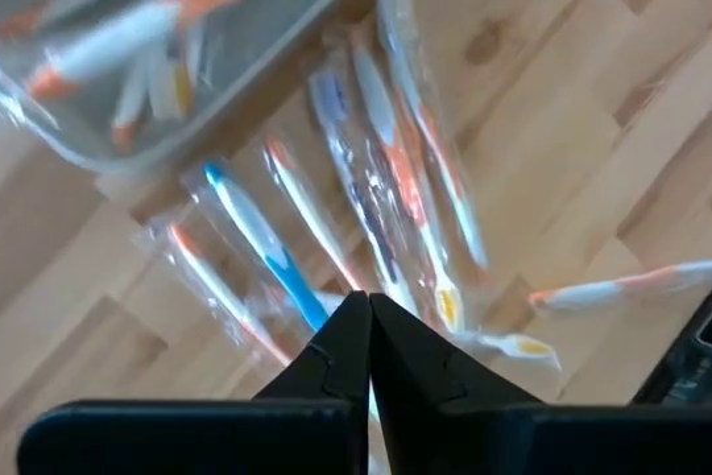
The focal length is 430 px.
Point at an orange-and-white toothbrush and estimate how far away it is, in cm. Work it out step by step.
Location: (414, 189)
Opposite edges: (356, 33), (461, 330)
Size in pixels = sqrt((461 - 356)^2 + (330 - 33)^2) = 315 px
Actual size: about 18.0 cm
Depth = focal length * actual size / size in pixels = 430 * 18.0 / 315 = 24.6 cm
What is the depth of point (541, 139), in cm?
27.6
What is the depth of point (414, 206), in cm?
24.9
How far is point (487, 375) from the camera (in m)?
0.064
